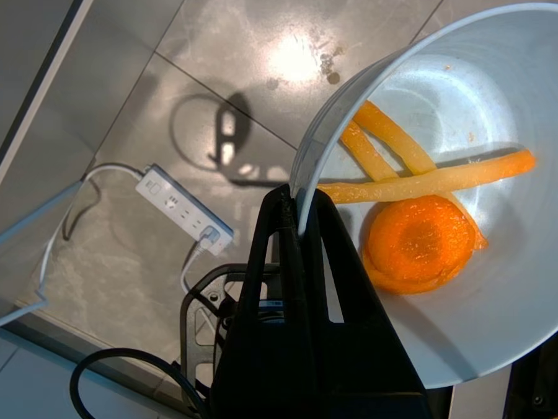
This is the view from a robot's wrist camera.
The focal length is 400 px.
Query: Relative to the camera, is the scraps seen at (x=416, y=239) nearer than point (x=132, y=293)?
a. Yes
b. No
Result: a
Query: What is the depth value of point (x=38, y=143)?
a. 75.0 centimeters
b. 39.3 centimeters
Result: b
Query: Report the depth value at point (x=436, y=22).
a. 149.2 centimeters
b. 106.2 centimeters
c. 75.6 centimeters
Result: c
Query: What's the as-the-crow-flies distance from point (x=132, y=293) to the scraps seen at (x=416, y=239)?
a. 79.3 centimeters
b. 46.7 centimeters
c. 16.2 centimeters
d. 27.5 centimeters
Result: a
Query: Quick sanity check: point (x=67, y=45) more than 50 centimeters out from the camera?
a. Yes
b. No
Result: b
